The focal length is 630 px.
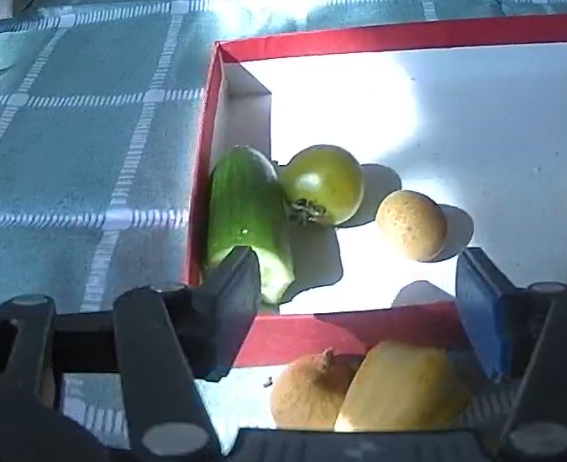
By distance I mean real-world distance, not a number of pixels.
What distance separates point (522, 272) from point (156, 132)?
0.201m

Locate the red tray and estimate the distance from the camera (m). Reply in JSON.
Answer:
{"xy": [548, 32], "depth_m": 0.330}

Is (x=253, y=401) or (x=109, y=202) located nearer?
(x=253, y=401)

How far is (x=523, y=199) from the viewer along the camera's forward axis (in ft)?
0.886

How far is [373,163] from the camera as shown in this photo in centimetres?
29.5

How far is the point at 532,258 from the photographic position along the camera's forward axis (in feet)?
0.808

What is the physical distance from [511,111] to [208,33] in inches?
8.18

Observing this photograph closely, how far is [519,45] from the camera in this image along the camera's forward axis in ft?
1.094

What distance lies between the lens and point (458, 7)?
40.8 cm

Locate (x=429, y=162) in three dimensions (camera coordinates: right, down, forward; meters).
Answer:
(0.069, -0.032, 0.292)

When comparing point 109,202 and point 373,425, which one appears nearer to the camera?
point 373,425

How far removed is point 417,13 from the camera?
16.08 inches

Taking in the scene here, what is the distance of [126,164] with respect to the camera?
313 millimetres

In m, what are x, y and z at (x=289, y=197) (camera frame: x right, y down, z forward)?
(0.002, -0.014, 0.254)

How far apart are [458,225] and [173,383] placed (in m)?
0.205

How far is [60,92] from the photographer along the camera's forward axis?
368 mm

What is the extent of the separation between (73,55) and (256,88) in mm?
144

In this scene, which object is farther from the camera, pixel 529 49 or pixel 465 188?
pixel 529 49
